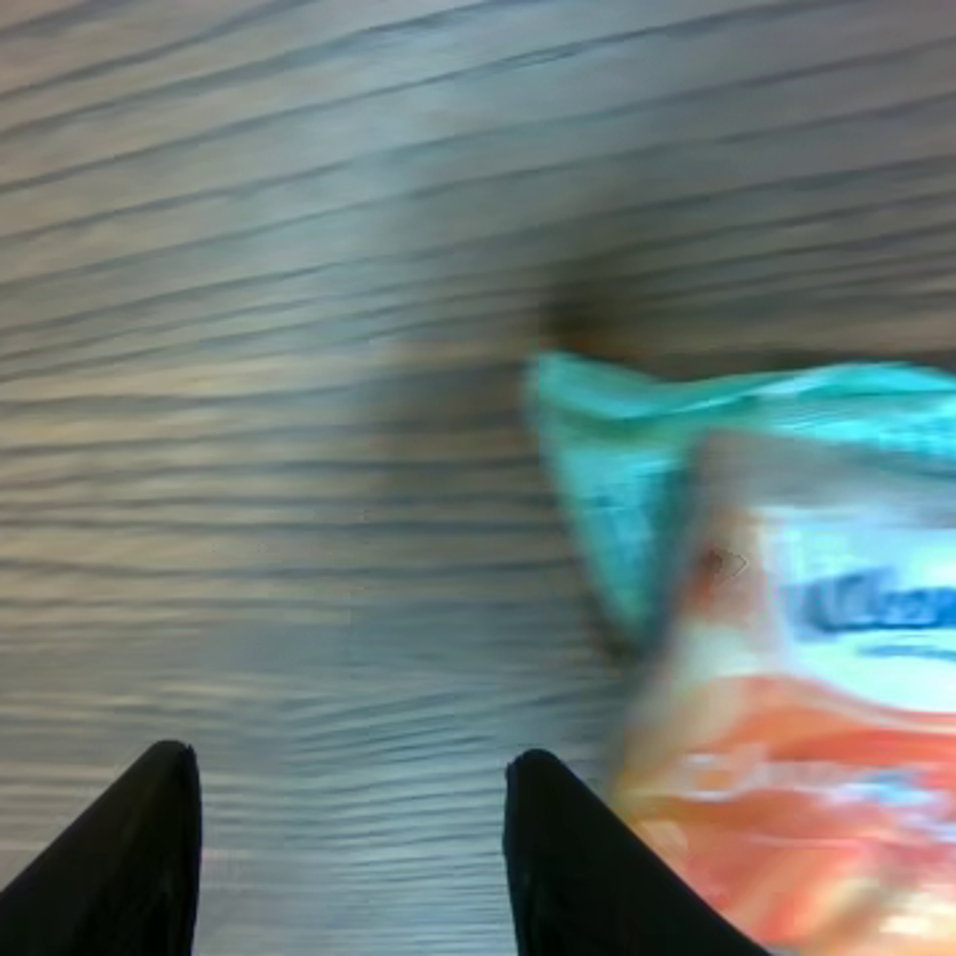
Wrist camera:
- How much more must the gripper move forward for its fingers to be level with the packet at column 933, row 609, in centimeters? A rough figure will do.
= 3
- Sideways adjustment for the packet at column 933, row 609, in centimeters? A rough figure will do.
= right: 8
